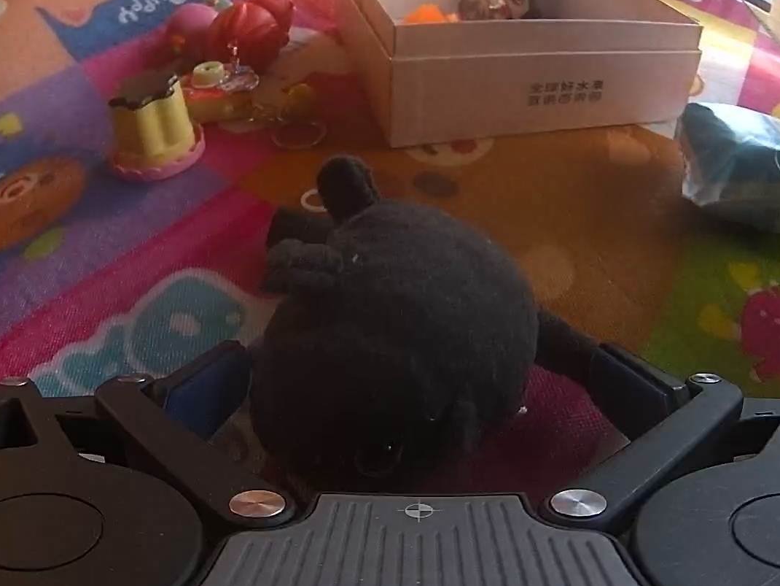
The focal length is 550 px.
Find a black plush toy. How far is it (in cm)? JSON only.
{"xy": [394, 315], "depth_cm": 11.7}
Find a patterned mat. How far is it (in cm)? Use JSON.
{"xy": [51, 198], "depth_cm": 24.2}
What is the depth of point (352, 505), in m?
0.061
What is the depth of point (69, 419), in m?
0.078
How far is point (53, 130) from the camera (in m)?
0.286
